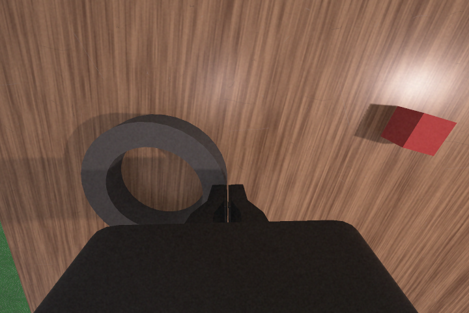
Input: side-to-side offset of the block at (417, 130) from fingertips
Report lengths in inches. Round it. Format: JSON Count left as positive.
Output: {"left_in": -5}
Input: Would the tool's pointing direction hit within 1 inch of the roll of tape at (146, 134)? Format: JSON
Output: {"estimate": false}
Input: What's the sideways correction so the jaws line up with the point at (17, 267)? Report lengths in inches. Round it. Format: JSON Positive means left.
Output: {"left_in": 9}
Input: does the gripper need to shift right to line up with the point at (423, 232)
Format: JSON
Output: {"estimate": true}
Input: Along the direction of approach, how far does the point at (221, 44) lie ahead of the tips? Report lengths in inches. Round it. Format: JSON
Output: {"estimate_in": 1}
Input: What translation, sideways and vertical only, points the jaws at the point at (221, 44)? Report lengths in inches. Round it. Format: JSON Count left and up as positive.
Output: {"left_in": 0, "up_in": 4}
